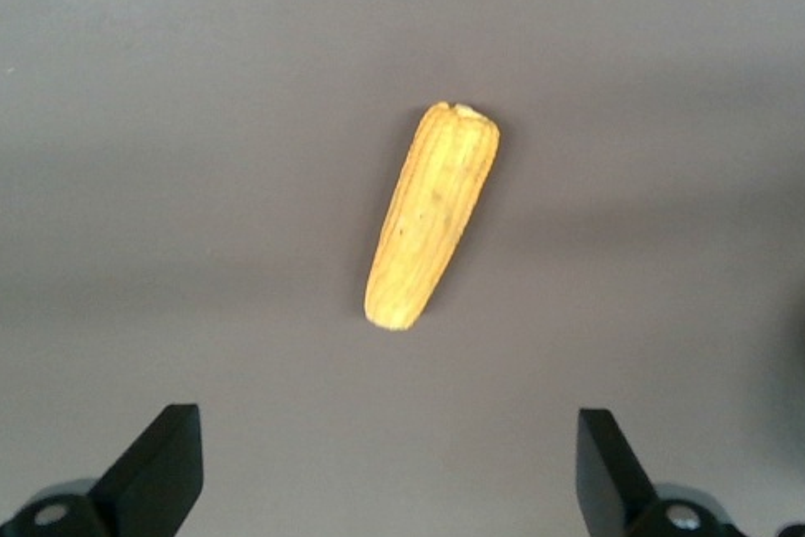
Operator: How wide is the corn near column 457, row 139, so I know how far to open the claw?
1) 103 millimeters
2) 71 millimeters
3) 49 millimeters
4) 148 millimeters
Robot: 3) 49 millimeters
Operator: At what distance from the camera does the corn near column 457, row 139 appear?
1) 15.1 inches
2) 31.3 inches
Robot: 1) 15.1 inches
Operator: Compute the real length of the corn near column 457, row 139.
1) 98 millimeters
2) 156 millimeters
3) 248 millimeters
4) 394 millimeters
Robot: 2) 156 millimeters
